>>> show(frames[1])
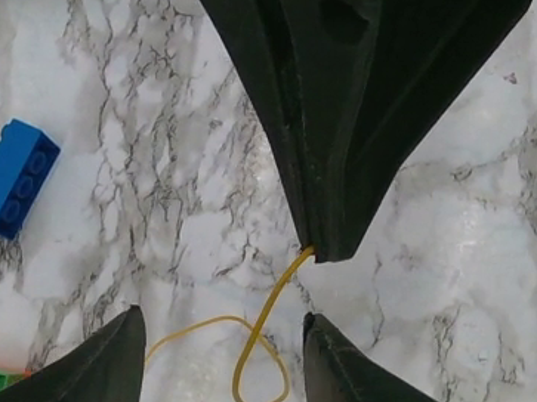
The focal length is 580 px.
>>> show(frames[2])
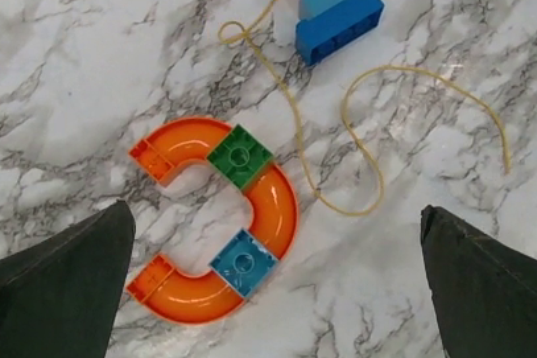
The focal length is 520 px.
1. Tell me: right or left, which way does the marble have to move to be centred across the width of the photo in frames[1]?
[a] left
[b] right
[a]
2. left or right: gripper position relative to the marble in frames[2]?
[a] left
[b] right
[b]
